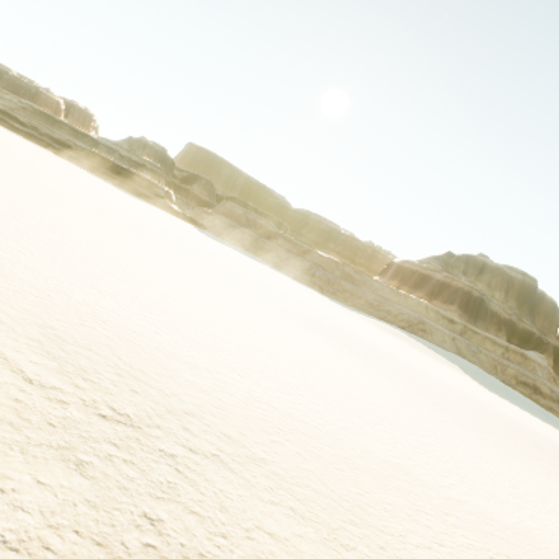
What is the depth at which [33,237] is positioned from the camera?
12.6 metres

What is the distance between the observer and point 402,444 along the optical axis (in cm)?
1187

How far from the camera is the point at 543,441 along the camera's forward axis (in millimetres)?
33126

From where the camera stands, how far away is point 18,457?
13.4 ft

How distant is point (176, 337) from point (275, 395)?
245 centimetres

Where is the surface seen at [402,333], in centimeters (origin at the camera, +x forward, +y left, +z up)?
(7839, -1924, -839)

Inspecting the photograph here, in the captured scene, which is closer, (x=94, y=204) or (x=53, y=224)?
(x=53, y=224)

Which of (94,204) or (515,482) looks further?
(94,204)

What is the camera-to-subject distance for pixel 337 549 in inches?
218

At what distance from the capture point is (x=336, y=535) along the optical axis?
19.1 ft

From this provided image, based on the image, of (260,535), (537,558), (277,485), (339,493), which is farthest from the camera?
(537,558)

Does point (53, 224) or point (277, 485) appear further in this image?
point (53, 224)

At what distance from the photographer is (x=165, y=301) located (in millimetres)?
13540

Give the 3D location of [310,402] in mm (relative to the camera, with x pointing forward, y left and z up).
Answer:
(11137, -664, -2770)

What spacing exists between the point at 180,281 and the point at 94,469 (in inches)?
566

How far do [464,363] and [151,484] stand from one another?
78638mm

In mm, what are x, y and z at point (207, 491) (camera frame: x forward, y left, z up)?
(5204, 777, -2246)

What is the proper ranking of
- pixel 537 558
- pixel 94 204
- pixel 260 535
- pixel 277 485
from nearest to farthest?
pixel 260 535
pixel 277 485
pixel 537 558
pixel 94 204

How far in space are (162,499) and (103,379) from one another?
91.7 inches

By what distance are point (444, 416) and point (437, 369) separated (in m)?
34.5

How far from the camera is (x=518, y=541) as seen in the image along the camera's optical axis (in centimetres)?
936

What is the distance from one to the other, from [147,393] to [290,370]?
694 centimetres

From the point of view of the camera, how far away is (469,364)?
7728 centimetres
